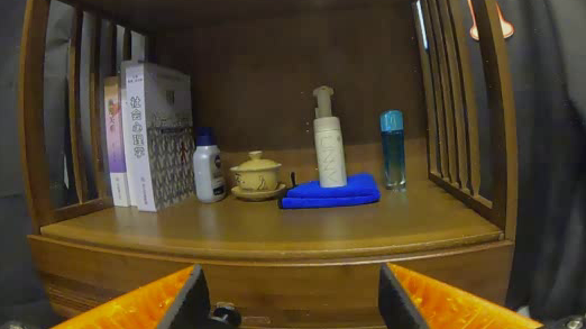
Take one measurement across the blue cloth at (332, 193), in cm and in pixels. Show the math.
Physical size: about 14.1 cm
Opposite edges: (278, 202), (376, 186)
Size in the image = sqrt((376 - 278)^2 + (202 - 186)^2) = 99 px
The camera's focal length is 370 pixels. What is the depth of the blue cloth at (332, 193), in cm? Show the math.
Distance = focal length * physical size / size in the image = 370 * 14.1 / 99 = 52.7 cm
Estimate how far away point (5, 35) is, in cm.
85.1
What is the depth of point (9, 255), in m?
0.70
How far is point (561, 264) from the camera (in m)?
0.91
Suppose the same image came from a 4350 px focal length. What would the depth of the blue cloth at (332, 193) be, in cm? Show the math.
Distance = focal length * physical size / size in the image = 4350 * 14.1 / 99 = 619.5 cm
